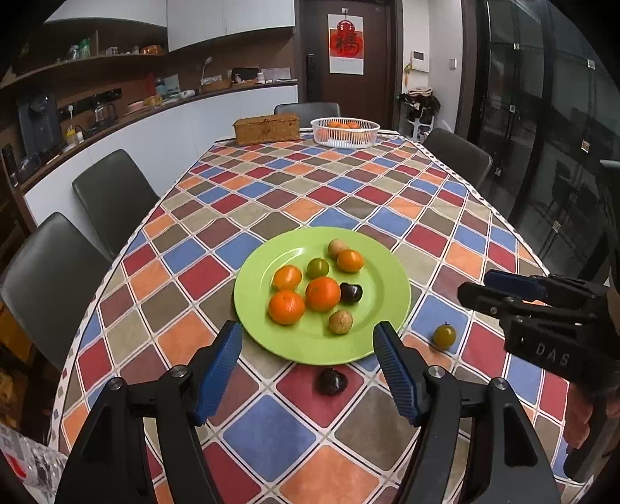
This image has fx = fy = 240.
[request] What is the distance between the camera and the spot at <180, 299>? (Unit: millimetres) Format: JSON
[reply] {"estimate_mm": 302}
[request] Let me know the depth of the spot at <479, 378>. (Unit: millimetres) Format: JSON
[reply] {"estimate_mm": 199}
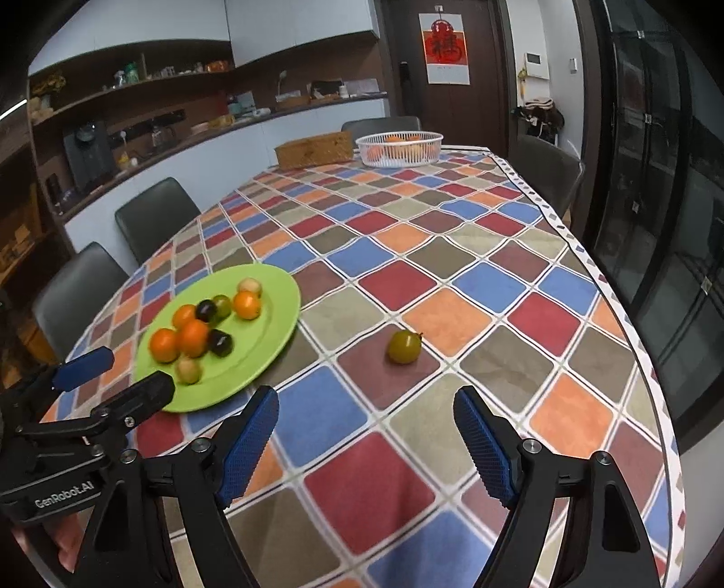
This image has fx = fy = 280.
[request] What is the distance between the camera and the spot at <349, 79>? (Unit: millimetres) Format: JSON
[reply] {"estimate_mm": 1520}
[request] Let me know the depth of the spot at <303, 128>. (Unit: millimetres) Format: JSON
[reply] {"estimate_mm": 1612}
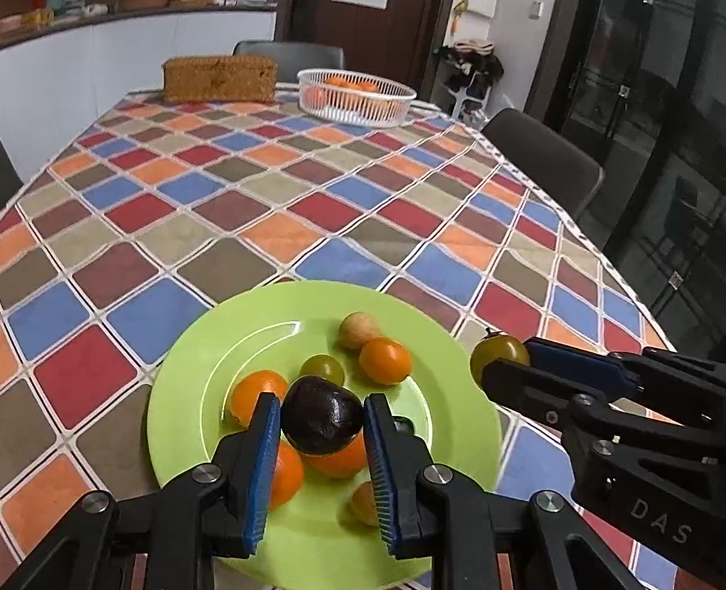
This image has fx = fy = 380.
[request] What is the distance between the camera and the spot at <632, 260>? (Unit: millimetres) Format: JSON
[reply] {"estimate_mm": 1231}
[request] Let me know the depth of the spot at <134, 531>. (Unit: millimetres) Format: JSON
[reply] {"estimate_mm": 56}
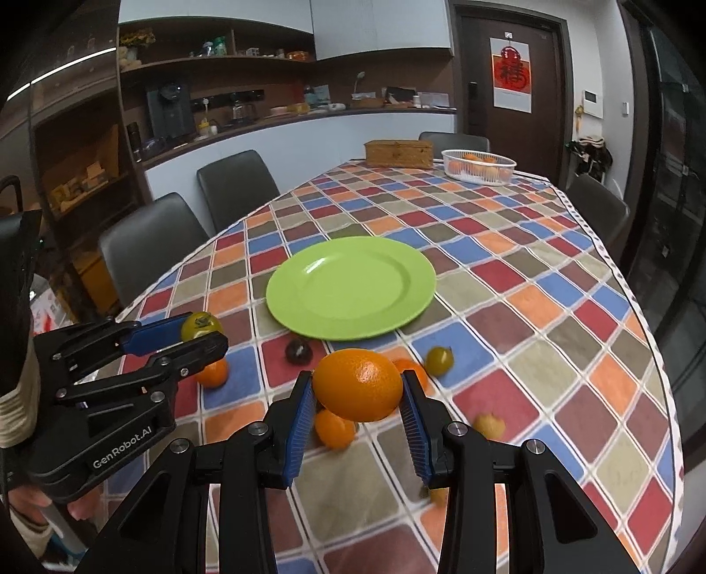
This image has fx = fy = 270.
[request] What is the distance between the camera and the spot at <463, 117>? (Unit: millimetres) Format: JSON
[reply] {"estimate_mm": 1680}
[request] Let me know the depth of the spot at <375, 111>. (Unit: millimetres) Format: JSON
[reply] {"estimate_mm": 1647}
